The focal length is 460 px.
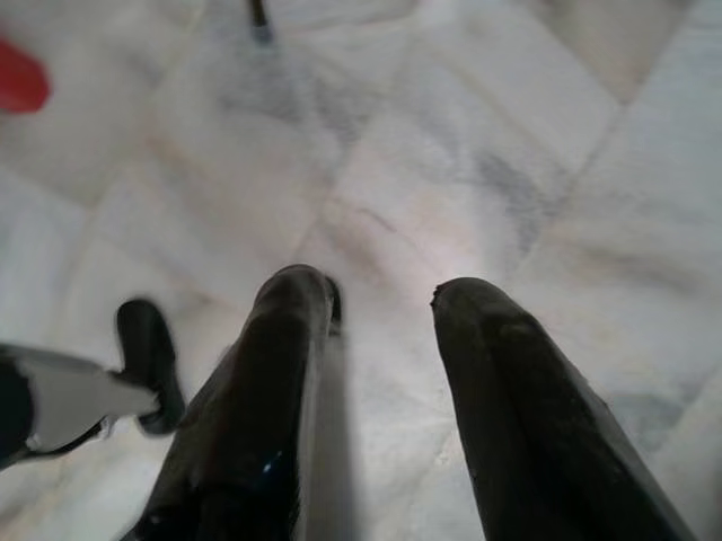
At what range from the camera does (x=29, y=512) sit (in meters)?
0.660

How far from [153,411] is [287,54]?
49.0 cm

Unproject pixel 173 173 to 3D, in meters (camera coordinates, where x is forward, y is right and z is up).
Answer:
(0.624, -0.249, 0.127)

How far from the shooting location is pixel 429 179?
2.039 ft

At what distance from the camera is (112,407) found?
0.448 metres

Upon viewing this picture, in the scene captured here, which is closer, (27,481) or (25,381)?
(25,381)

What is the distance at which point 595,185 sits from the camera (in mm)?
618

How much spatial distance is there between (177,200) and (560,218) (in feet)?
1.748

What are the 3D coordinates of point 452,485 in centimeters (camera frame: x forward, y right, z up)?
(64.6, 14.5, -31.9)

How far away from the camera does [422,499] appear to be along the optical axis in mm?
649

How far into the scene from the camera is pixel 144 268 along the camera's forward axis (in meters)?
0.637

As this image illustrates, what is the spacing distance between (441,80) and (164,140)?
1.276 feet

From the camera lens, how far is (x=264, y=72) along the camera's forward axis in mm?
612

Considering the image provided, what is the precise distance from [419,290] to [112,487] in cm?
52.7

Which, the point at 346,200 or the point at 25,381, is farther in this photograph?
the point at 346,200

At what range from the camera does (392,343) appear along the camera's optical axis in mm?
637

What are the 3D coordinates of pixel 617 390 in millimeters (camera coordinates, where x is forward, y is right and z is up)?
(638, 381, -181)

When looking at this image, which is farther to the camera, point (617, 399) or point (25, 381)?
point (617, 399)

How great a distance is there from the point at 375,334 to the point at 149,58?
491mm

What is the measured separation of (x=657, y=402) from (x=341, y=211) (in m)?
0.531

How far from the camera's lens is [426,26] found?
1.979ft
